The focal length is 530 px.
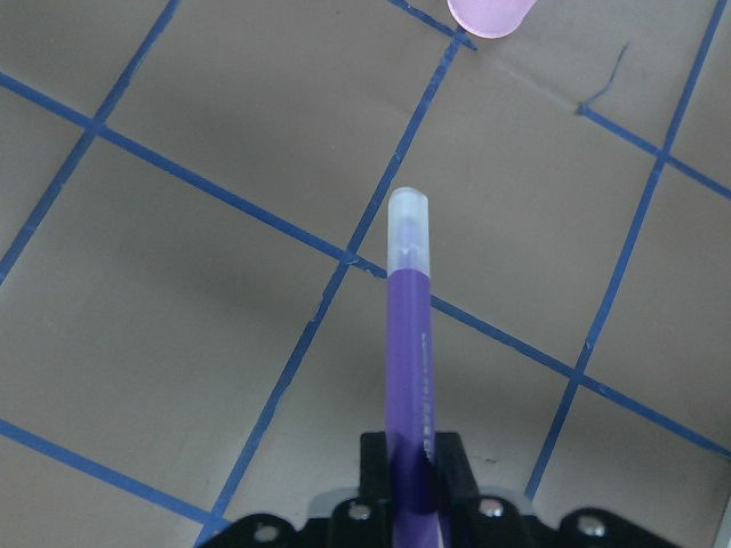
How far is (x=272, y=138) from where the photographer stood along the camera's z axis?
0.467 meters

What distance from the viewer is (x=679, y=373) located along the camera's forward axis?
1.672 ft

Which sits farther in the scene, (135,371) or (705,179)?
(705,179)

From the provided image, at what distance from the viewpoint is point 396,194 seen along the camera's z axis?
20.4 cm

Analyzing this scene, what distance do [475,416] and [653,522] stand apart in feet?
0.654

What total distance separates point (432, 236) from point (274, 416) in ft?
0.685

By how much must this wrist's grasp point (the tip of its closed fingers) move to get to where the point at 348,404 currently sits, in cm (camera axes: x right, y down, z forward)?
(-3.0, 5.4, 29.2)

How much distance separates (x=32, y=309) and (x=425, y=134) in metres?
0.364

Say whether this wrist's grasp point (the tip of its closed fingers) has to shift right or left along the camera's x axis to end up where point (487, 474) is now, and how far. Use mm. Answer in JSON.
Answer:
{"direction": "right", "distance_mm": 91}

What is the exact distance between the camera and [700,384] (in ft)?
1.681

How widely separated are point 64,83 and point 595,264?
19.70 inches

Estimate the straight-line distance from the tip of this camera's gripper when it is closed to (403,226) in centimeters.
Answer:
8.2

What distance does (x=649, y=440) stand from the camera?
49.6 centimetres

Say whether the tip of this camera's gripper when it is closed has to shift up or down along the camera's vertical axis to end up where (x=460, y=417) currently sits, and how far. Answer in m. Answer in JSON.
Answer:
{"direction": "down", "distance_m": 0.069}

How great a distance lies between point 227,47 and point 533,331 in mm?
378

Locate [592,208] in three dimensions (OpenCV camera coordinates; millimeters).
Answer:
(216, -63, 514)

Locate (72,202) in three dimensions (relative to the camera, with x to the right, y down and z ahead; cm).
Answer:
(-24.4, -5.8, 43.2)

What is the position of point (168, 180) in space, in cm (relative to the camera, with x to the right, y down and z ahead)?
(-17.1, -7.8, 44.7)

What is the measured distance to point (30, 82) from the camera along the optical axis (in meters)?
0.436

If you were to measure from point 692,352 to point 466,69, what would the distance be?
0.353 m

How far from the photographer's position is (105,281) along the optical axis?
16.91 inches

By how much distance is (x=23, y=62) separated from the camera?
1.434ft

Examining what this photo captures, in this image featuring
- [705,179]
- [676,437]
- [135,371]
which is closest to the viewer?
[135,371]

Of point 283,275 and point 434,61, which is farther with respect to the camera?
point 434,61

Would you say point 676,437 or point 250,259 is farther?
point 676,437

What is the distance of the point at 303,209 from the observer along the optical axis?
46.4 cm

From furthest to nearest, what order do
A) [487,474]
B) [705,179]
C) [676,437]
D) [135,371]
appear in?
[705,179], [676,437], [487,474], [135,371]
